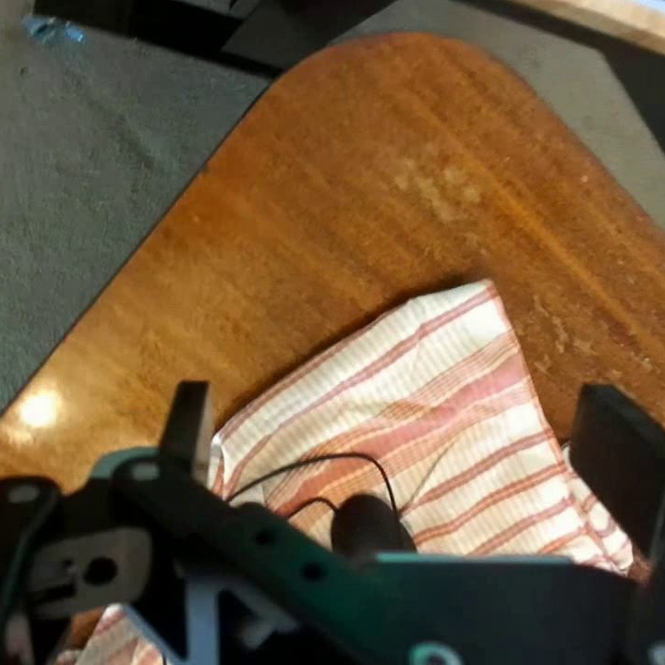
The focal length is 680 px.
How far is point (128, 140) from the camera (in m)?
1.160
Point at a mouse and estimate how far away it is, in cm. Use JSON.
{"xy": [368, 532], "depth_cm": 47.7}
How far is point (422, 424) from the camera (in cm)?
47.9
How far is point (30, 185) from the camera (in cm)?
114.4
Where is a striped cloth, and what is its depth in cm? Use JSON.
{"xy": [414, 395], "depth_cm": 47.2}
